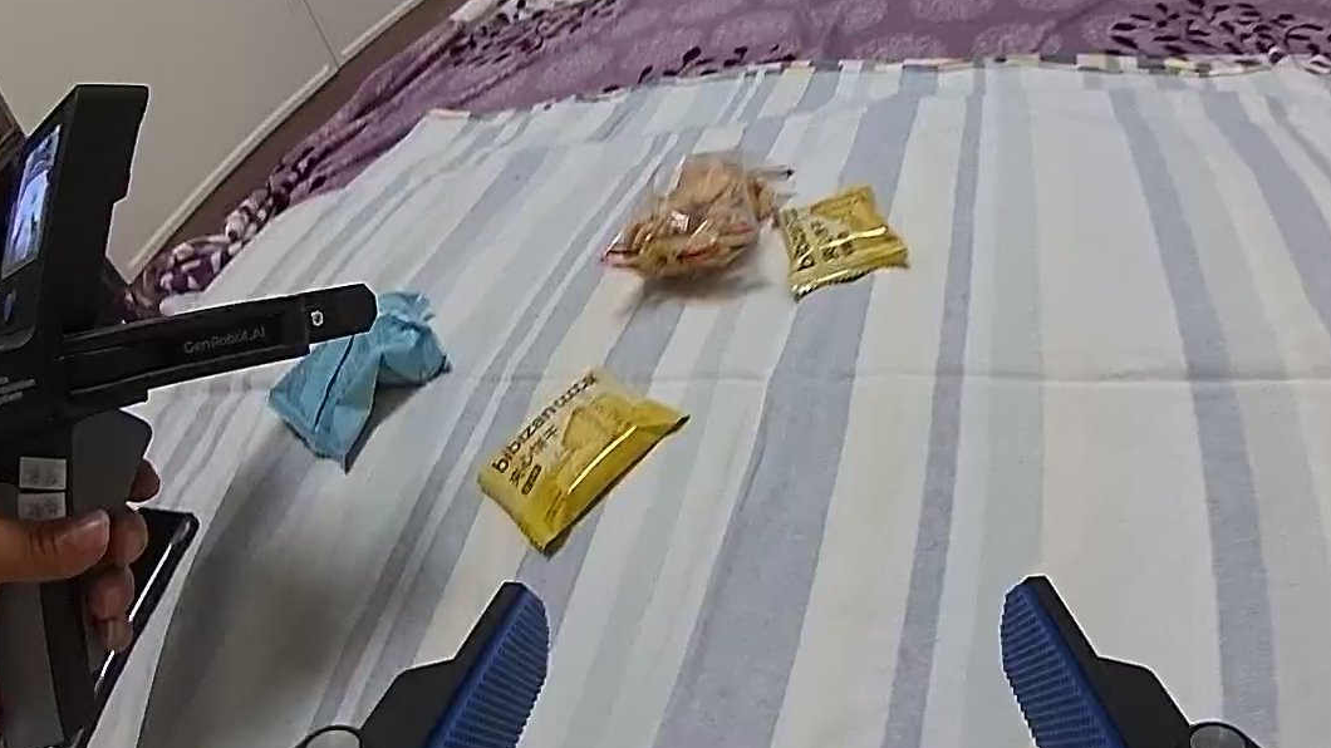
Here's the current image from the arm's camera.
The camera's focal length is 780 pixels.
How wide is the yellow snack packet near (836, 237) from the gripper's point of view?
Approximately 4.7 centimetres.

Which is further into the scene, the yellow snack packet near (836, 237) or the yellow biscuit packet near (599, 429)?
The yellow snack packet.

